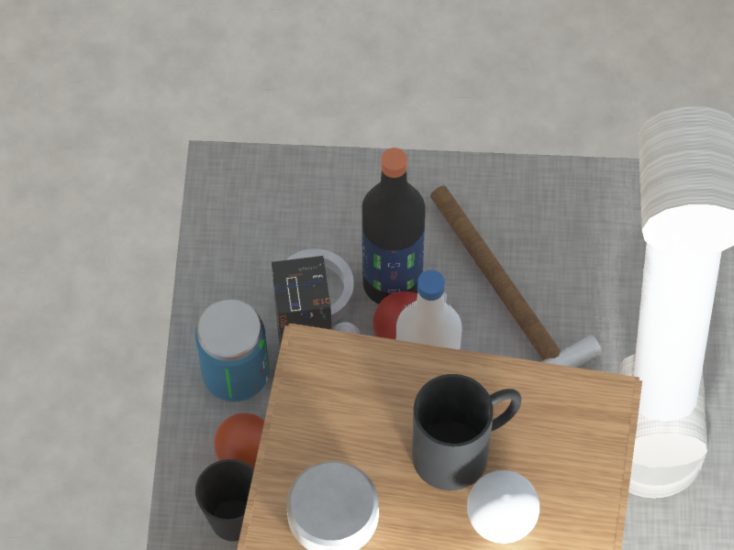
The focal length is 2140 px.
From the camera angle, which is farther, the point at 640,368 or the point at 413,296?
the point at 413,296

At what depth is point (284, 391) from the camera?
6.787ft

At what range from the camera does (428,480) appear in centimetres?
201.5

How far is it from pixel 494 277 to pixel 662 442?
353 millimetres

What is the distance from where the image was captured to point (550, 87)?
3.888 metres

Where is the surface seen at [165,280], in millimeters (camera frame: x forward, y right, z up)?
(3707, -348, -10)

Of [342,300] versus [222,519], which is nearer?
[222,519]

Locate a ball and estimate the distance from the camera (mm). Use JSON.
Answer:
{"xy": [503, 506], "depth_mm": 1944}

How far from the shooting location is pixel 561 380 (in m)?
2.073

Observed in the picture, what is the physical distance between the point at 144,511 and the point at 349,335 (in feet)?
4.887

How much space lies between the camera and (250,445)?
2.542 metres

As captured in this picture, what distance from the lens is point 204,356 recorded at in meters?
2.554

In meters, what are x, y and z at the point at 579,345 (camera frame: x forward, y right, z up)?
(2.650, 0.262, -0.087)

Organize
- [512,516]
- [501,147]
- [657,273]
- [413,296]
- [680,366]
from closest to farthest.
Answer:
1. [512,516]
2. [657,273]
3. [680,366]
4. [413,296]
5. [501,147]

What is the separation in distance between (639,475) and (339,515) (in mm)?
684

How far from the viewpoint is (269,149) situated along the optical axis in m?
2.813

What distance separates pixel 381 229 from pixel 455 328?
0.160m

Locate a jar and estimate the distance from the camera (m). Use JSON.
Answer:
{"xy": [232, 350], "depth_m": 2.535}

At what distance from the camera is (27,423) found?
3583 millimetres
